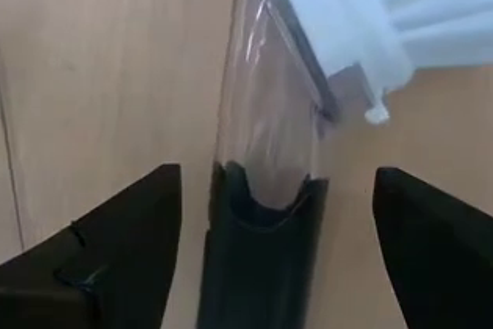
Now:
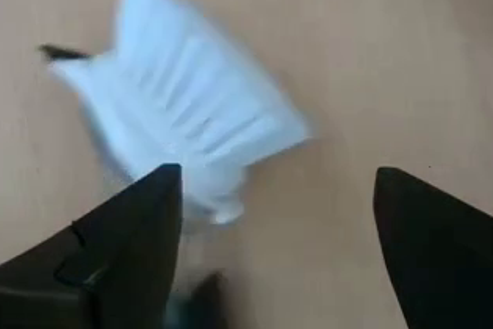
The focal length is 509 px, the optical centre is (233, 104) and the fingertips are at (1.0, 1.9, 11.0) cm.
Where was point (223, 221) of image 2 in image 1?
[373, 120]
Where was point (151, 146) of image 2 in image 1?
out of view
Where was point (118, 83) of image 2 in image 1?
out of view
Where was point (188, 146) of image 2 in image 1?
[385, 12]
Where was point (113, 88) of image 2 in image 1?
out of view
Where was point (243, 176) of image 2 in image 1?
[412, 77]
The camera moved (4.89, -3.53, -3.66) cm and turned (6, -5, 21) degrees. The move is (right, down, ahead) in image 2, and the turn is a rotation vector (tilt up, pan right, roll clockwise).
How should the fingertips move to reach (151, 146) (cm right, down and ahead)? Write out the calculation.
Same point in image 1: out of view, so can't triangulate
Depth ~ 16.4 cm
Right of the camera = (x - centre x) * depth / focal length = (151 - 233) * 16.4 / 509 = -2.6 cm
Down from the camera = (y - centre y) * depth / focal length = (146 - 104) * 16.4 / 509 = 1.4 cm
From the fingertips = (right, down, depth) - fingertips = (-2.6, 1.4, 16.4) - (1.0, 1.9, 11.0) = (-3.6, -0.5, 5.4) cm
Between the fingers? no
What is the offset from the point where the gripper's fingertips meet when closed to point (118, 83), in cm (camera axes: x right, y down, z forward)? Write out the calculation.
Same point in image 1: out of view, so can't triangulate
Depth ~ 17.1 cm
Right of the camera = (x - centre x) * depth / focal length = (118 - 233) * 17.1 / 509 = -3.9 cm
Down from the camera = (y - centre y) * depth / focal length = (83 - 104) * 17.1 / 509 = -0.7 cm
From the fingertips = (right, down, depth) - fingertips = (-3.9, -0.7, 17.1) - (1.0, 1.9, 11.0) = (-4.9, -2.6, 6.1) cm
Between the fingers? no
